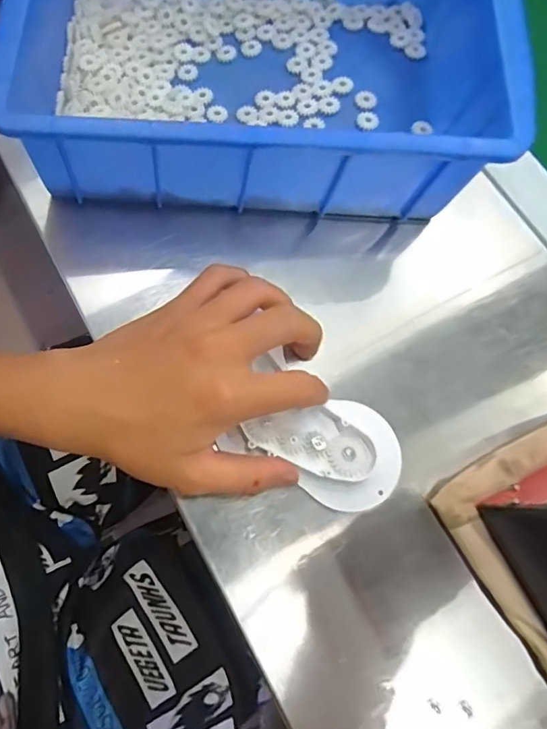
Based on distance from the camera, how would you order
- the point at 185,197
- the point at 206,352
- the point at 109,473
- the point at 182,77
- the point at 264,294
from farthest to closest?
1. the point at 109,473
2. the point at 182,77
3. the point at 185,197
4. the point at 264,294
5. the point at 206,352

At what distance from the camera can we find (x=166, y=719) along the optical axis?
14.48 inches

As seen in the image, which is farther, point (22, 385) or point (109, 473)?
point (109, 473)

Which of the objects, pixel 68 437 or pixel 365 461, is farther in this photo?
pixel 365 461

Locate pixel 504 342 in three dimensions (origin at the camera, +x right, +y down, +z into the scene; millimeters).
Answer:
(209, -25, 532)

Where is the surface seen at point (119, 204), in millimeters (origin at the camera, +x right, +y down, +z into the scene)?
(-111, -113, 333)

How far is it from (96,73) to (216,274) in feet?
0.606

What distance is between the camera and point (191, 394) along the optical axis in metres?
0.252

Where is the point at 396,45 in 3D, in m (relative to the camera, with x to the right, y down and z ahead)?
(0.087, -0.243, 0.391)

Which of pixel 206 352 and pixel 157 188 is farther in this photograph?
pixel 157 188

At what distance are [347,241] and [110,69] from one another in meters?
0.212

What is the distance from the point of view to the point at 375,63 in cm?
38.6

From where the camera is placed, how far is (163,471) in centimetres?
26.7

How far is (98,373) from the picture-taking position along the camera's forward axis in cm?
26.4

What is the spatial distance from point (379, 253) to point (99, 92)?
235 millimetres

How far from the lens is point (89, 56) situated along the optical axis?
13.12 inches

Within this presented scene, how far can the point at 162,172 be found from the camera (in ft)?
0.960

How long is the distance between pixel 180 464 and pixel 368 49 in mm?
338

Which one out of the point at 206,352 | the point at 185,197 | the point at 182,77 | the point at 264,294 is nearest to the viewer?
the point at 206,352

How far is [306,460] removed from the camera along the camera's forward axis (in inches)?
12.14

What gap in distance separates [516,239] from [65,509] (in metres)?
0.467

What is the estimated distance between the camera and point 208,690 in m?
0.379

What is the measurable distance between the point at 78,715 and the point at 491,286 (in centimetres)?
49.4
